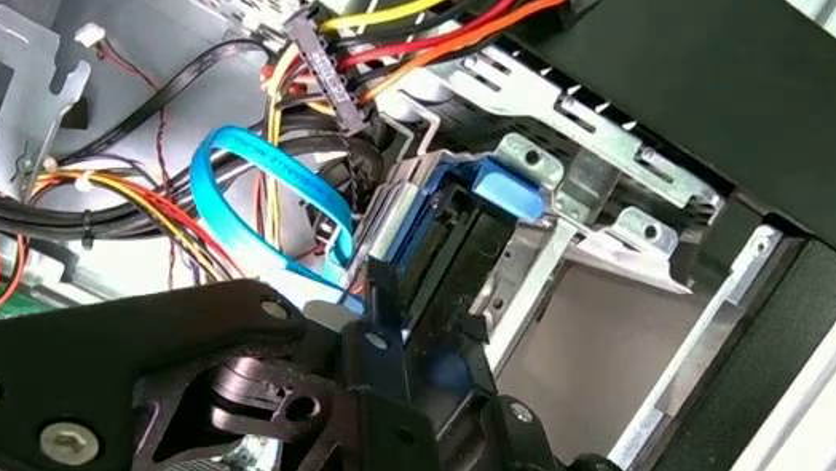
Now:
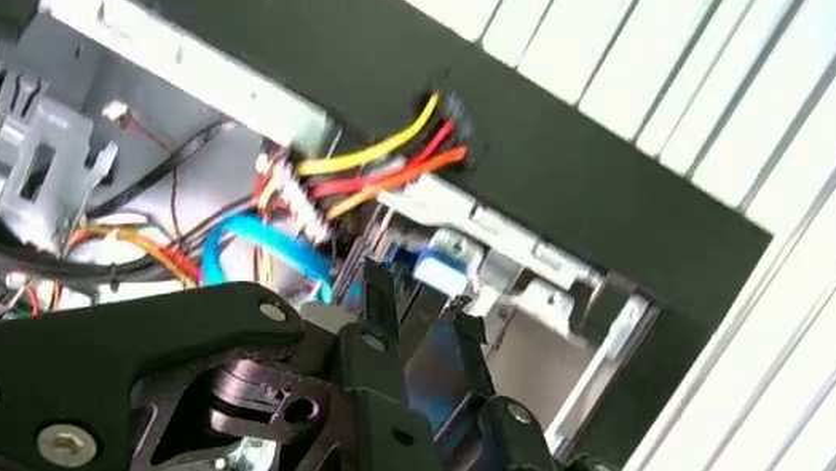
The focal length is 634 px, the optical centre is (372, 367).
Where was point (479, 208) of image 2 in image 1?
[569, 95]
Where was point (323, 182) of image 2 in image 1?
[359, 49]
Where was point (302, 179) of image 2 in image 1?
[330, 44]
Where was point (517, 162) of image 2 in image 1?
[624, 28]
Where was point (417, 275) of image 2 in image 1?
[478, 192]
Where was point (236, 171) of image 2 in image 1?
[236, 109]
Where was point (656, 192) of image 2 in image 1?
[808, 73]
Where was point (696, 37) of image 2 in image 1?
out of view
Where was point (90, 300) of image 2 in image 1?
[63, 268]
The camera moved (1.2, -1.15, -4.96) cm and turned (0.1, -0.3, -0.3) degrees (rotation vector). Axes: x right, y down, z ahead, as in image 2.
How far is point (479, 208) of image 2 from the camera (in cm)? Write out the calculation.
Same point in image 1: (569, 95)
Lens distortion: small
With the camera's turn undone = (569, 95) rotated by (-0.1, 0.3, 0.3) degrees = (574, 97)
Parallax in y = 97 − 208 = -111 px
Pixels from centre = 97 − 367 = -270 px
Depth = (focal length × move down − pixels from centre × move ahead) / parallax = (634 × (-1.15) − (-270) × (-4.96)) / (-111) = (-729.1 − 1339.2) / (-111) = -2068.3 / (-111) = 18.6 cm
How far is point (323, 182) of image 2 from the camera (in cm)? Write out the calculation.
Same point in image 1: (359, 49)
Lens distortion: small
With the camera's turn undone = (359, 49) rotated by (-0.1, 0.3, 0.3) degrees = (364, 50)
Parallax in y = 50 − 182 = -132 px
Pixels from centre = 50 − 367 = -317 px
Depth = (focal length × move down − pixels from centre × move ahead) / parallax = (634 × (-1.15) − (-317) × (-4.96)) / (-132) = (-729.1 − 1572.32) / (-132) = -2301.42 / (-132) = 17.4 cm
